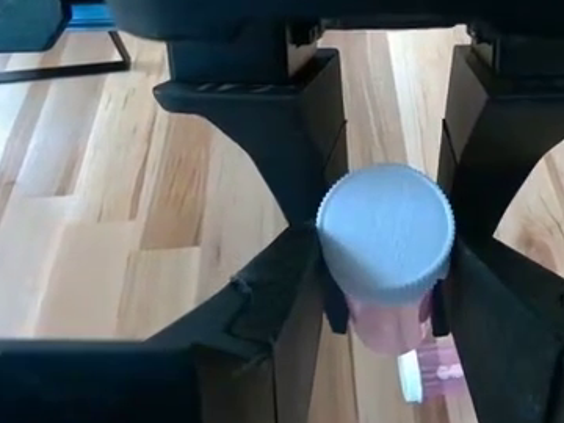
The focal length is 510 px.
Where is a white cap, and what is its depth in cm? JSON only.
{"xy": [384, 215], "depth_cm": 9.6}
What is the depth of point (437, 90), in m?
0.370
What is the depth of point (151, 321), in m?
0.282
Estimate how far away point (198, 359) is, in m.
0.034
